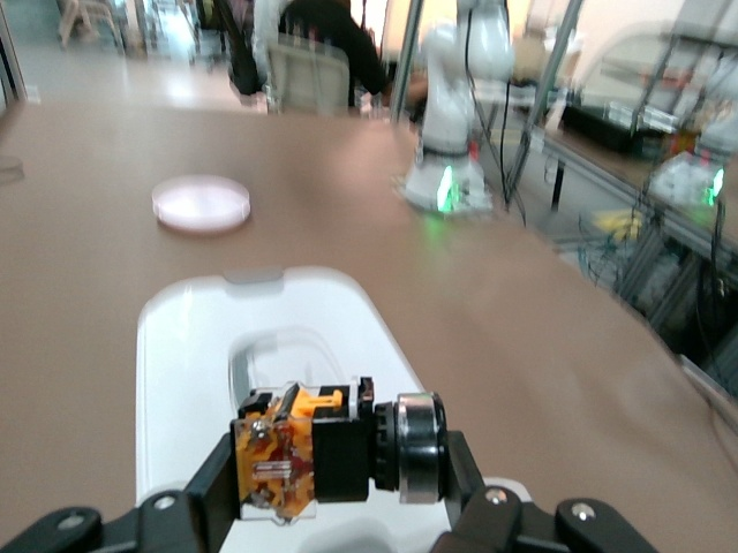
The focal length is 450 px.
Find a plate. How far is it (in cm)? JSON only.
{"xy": [203, 204], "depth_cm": 93.5}
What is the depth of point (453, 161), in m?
1.058
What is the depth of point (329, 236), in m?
0.929
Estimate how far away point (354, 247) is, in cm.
91.0
